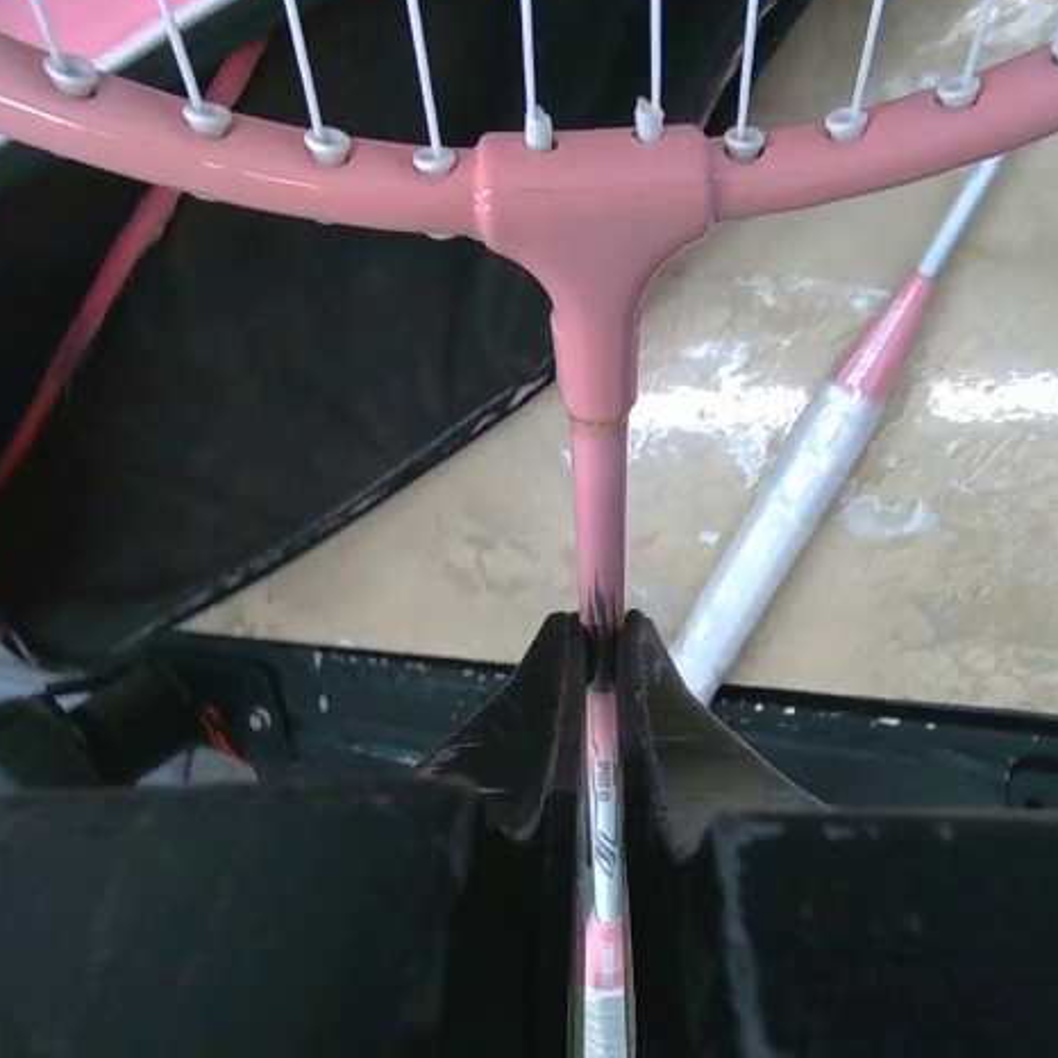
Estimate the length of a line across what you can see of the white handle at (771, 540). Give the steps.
Actual size ~ 2.4 cm
Endpoints: (743, 523), (795, 555)
Size in the image = sqrt((795 - 743)**2 + (555 - 523)**2) = 61 px
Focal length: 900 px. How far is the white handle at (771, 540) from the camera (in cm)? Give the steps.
Depth = focal length * actual size / size in the image = 900 * 2.4 / 61 = 35.4 cm
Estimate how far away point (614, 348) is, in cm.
9.7
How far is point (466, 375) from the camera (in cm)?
38.6
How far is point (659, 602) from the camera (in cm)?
40.1
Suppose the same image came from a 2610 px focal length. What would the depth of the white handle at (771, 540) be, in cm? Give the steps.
Depth = focal length * actual size / size in the image = 2610 * 2.4 / 61 = 102.7 cm
